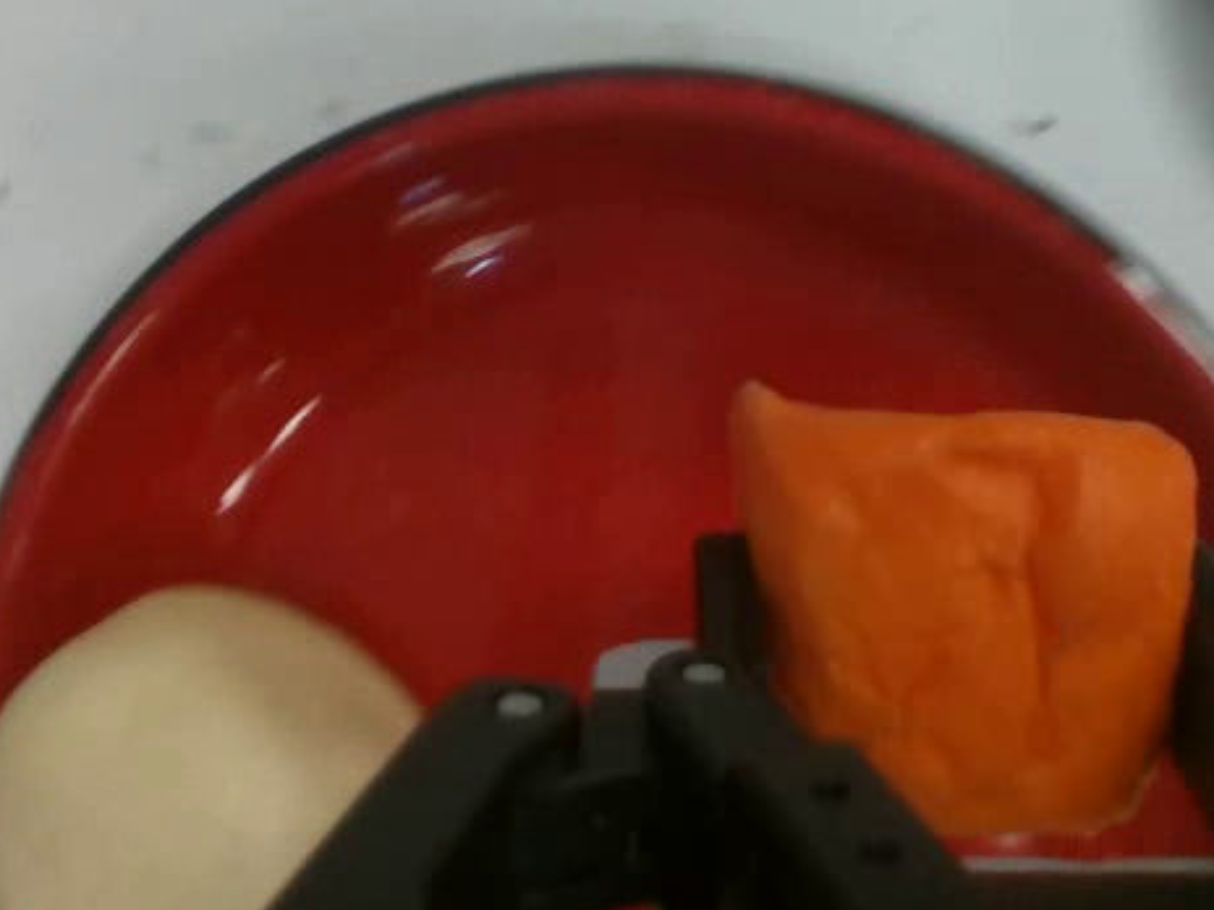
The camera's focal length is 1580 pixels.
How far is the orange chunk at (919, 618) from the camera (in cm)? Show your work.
Physical size ≈ 4.1 cm
Edge pixels: (765, 604), (1182, 644)
Size in the image = √((1182 - 765)² + (644 - 604)²) = 419 px
Distance from the camera = focal length · physical size / size in the image = 1580 · 4.1 / 419 = 15.5 cm
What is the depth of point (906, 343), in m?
0.293
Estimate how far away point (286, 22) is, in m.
0.320
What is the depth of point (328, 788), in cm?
24.3
